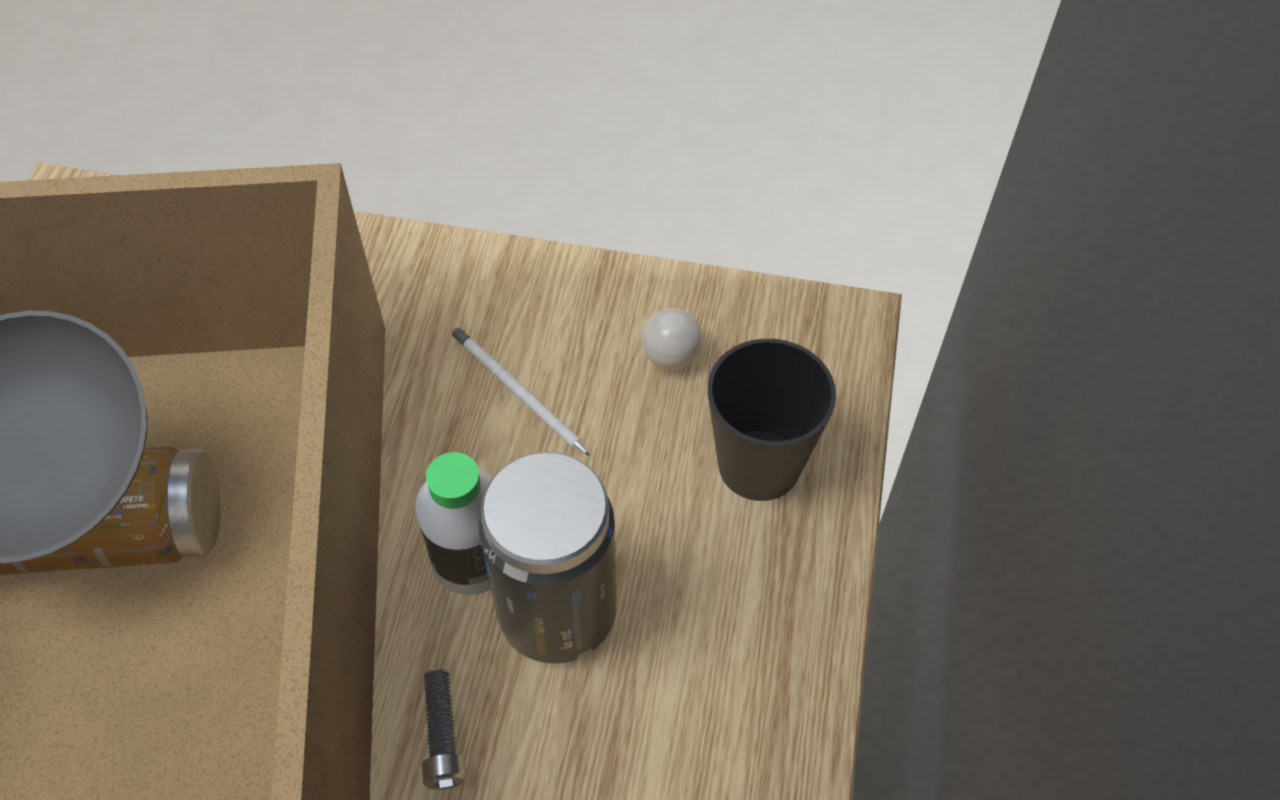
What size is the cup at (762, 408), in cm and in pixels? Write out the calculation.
True size ≈ 10.2 cm
Edge pixels: (726, 483), (795, 343)
Size in pixels = √((795 − 726)² + (483 − 343)²) = 156 px
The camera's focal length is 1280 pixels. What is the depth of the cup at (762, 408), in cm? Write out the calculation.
Distance from the camera = focal length × true size ÷ size in pixels = 1280 × 10.2 ÷ 156 = 83.7 cm
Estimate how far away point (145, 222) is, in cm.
79.1
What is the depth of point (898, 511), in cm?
110.8
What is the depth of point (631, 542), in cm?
83.0
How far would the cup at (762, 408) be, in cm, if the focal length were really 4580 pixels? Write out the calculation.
Distance from the camera = focal length × true size ÷ size in pixels = 4580 × 10.2 ÷ 156 = 299.5 cm
